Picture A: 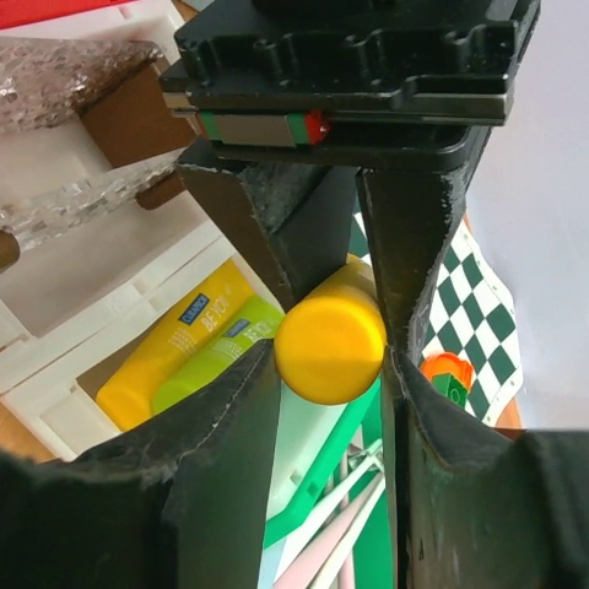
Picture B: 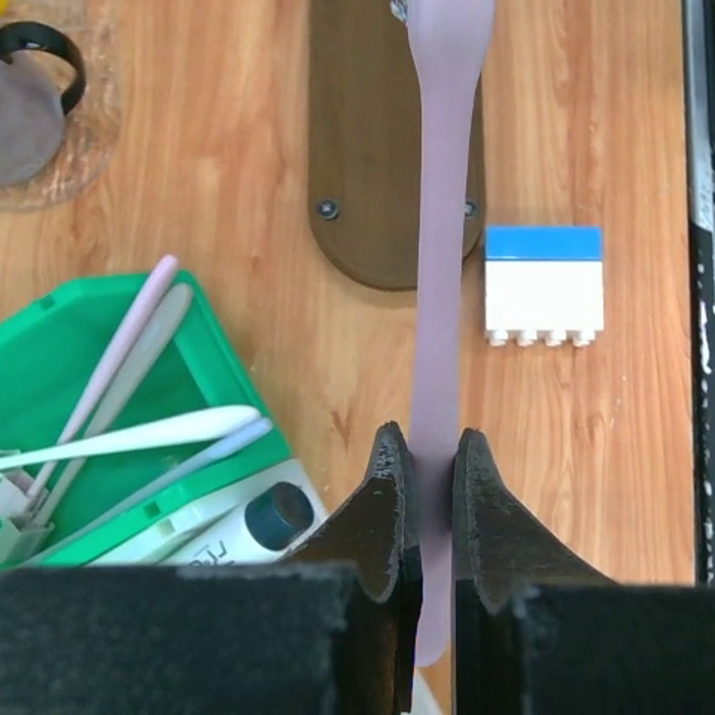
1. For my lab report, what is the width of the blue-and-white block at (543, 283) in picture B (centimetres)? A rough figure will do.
Looks like 6 centimetres.
